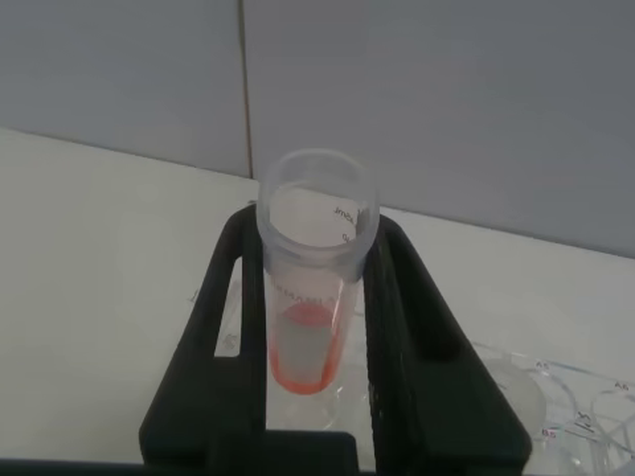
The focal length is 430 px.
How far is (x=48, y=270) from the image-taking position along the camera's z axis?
35.9 centimetres

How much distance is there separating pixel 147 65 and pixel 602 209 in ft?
1.38

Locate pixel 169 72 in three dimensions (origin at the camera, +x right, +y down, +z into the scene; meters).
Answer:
(-0.139, -0.156, 0.393)

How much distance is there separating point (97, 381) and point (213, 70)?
0.28 meters

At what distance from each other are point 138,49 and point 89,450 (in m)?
0.34

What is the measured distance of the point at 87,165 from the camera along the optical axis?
46.5cm

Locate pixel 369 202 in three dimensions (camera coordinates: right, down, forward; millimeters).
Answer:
(14, -9, 117)

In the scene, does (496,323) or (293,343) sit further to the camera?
(496,323)

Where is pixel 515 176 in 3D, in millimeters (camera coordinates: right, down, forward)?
(164, -51, 376)

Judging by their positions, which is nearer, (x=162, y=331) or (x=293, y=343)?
(x=293, y=343)

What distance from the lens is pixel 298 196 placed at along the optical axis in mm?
122

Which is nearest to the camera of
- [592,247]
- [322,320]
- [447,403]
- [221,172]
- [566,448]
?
[447,403]

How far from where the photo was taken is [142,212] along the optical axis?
0.42m

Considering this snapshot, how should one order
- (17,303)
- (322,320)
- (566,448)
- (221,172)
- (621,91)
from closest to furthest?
(322,320) < (566,448) < (621,91) < (17,303) < (221,172)

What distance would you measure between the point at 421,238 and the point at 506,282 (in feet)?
0.26

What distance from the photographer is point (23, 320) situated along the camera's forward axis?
32.2 cm

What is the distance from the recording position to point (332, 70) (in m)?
0.35

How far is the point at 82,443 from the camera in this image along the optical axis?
26.1 centimetres

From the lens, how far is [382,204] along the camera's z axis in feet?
1.41

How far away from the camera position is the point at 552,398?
30.0 cm

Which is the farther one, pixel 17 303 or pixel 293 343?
pixel 17 303

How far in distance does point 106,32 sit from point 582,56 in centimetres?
38.6

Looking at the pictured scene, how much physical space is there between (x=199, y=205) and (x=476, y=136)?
26.1 centimetres
